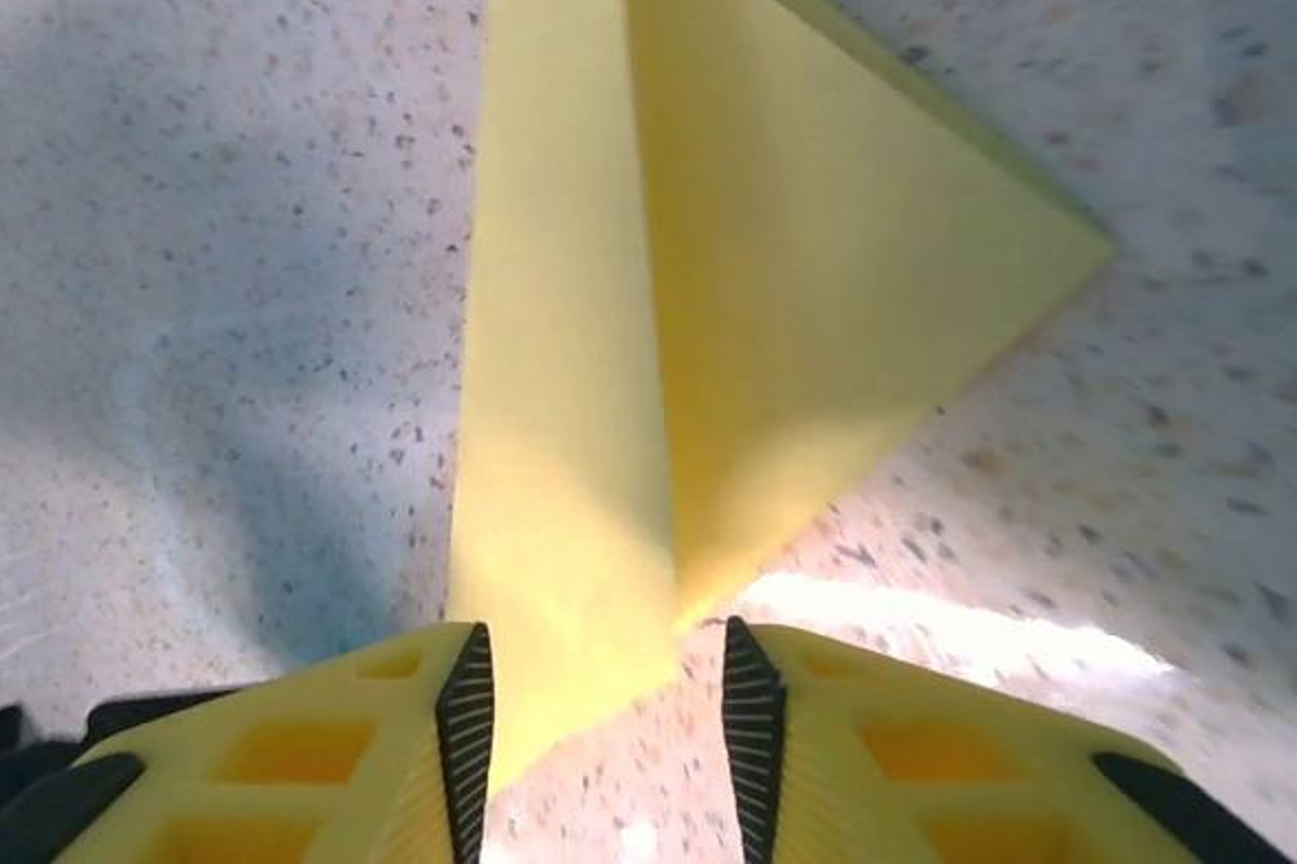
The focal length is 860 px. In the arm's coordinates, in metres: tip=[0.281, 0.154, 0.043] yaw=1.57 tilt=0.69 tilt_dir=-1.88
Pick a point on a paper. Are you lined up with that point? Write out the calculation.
Paper: at (752, 247)
Spot straight below the gripper: (772, 534)
Offset right in the picture ≈ -0.003 m
Offset up in the picture ≈ 0.041 m
Picture right, in the arm's axes = (cos(yaw), sin(yaw)) = (cos(1.57), sin(1.57)) = (0.001, 1.000)
Picture up, in the arm's axes = (-sin(yaw), cos(yaw)) = (-1.000, 0.001)
Move = offset right × picture right + offset up × picture up = -0.003 × (0.001, 1.000) + 0.041 × (-1.000, 0.001) = (-0.041, -0.003) m
New position = tip + move = (0.281, 0.154) + (-0.041, -0.003) = (0.240, 0.151) m
Length of the move = √((-0.041)² + (-0.003)²) = 0.041 m
Lined up (within 0.02 m)? 0.041 ≥ 0.02, so no
